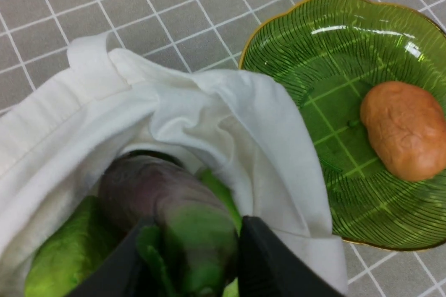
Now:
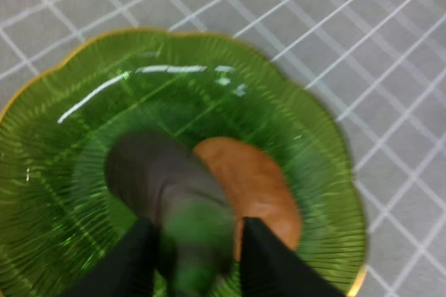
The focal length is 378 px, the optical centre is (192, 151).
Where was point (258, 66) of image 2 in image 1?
[432, 37]
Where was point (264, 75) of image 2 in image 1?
[433, 47]
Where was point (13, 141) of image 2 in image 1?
[248, 59]
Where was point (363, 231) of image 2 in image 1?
out of view
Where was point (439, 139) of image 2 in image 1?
out of view
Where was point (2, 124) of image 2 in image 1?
[246, 46]
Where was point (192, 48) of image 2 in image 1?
[380, 16]
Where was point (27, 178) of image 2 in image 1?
hidden
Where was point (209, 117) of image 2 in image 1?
[380, 72]
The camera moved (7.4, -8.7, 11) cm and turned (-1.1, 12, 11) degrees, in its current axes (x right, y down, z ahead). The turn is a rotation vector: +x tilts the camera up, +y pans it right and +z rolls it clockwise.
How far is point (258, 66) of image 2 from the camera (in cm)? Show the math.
Same point in image 1: (432, 37)
Lens distortion: small
Corrected for the turn = (432, 37) rotated by (1.1, -12, -11) degrees = (311, 7)
Parallax in y = 7 - 66 = -59 px
Pixels from centre = 7 - 151 = -144 px
Depth = (focal length * move down - pixels from centre * move ahead) / parallax = (378 * (-8.7) - (-144) * 11) / (-59) = (-3288.6 - (-1584)) / (-59) = -1704.6 / (-59) = 28.9 cm
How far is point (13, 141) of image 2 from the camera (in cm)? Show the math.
Same point in image 1: (248, 59)
Lens distortion: small
Corrected for the turn = (248, 59) rotated by (1.1, -12, -11) degrees = (150, 50)
Parallax in x = 150 - 13 = 137 px
Pixels from centre = 150 - 192 = -42 px
Depth = (focal length * move right - pixels from centre * move ahead) / parallax = (378 * 7.4 - (-42) * 11) / 137 = (2797.2 - (-462)) / 137 = 3259.2 / 137 = 23.8 cm
